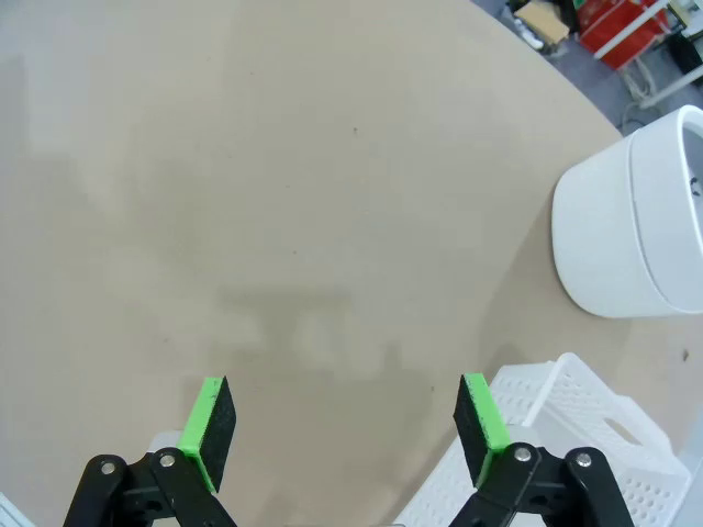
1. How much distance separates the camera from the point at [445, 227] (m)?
Depth: 0.272 m.
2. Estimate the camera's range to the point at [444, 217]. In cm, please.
I'd estimate 27.3 cm.
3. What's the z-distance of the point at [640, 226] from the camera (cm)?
Depth: 19.4 cm.
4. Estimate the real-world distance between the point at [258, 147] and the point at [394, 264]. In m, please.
About 0.120 m apart.
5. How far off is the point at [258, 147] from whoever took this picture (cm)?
The point at [258, 147] sits about 25.5 cm away.
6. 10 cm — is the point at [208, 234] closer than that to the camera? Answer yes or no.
No
